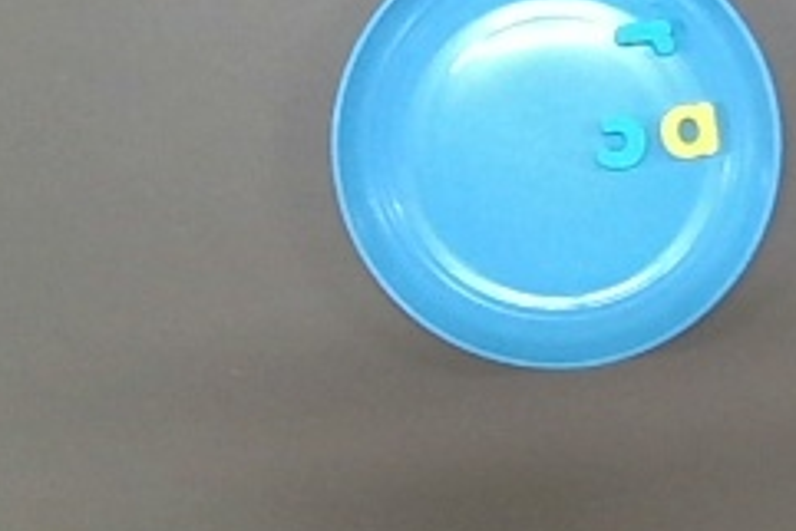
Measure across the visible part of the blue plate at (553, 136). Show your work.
Real span ~ 19.8 cm
Edge pixels: (335, 146), (781, 146)
Span in pixels = 781 - 335 = 446 px
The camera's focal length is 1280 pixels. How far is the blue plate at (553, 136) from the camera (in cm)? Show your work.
Depth = focal length * real span / span in pixels = 1280 * 19.8 / 446 = 56.8 cm
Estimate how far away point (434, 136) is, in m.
0.583
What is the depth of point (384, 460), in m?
0.601
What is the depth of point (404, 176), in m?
0.581
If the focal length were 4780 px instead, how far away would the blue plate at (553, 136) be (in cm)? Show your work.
Depth = focal length * real span / span in pixels = 4780 * 19.8 / 446 = 212.2 cm
